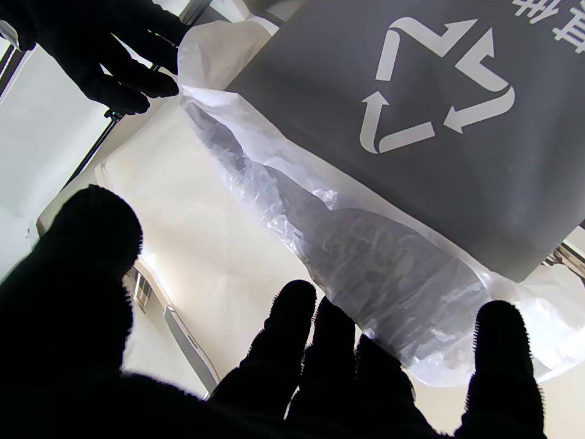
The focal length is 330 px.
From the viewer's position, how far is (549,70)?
16.1 centimetres

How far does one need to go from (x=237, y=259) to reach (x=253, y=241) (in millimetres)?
44

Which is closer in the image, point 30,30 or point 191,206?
point 30,30

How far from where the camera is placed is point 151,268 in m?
0.690

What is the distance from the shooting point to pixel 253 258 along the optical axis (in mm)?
590

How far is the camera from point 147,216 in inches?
28.97

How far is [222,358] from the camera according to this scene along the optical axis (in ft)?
1.850

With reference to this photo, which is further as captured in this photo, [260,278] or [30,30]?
[260,278]

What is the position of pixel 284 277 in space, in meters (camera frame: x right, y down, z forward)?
(-0.014, 0.097, 0.552)

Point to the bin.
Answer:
(472,152)

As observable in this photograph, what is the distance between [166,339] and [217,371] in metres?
0.143

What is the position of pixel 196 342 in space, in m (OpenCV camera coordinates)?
(-0.175, 0.225, 0.601)

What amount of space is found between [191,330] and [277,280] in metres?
0.202

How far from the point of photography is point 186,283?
0.637 meters

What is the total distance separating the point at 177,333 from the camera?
62.9 cm

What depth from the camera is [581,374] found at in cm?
37.5

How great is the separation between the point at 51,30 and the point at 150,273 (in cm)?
52.4
